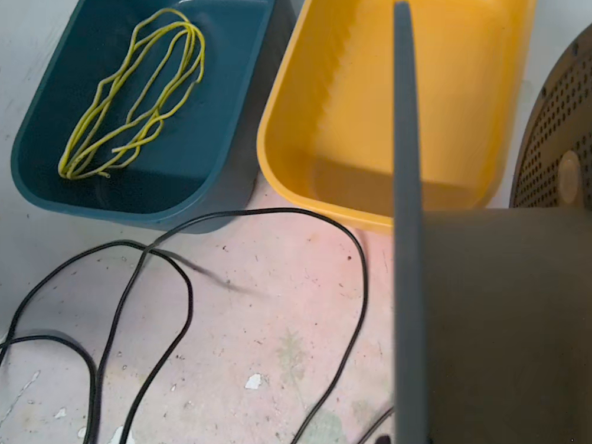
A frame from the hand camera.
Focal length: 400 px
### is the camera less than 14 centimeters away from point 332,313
No.

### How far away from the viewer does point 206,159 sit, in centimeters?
37.0

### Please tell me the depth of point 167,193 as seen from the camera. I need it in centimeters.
37.2

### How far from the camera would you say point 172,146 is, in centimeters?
38.6

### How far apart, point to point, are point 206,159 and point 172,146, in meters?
0.036

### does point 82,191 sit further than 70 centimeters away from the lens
No.

